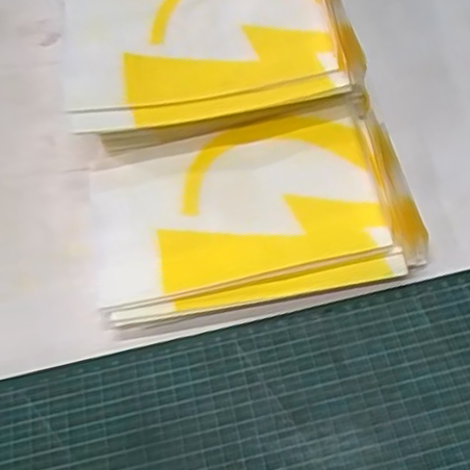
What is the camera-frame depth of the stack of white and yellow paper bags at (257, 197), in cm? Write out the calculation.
Edges: (97, 263), (417, 206)
True size across the line of sight ≈ 20.2 cm
Size in pixels = √((417 - 97)² + (263 - 206)²) = 325 px
Focal length ≈ 700 px
Depth = focal length × true size / size in pixels = 700 × 20.2 / 325 = 43.5 cm
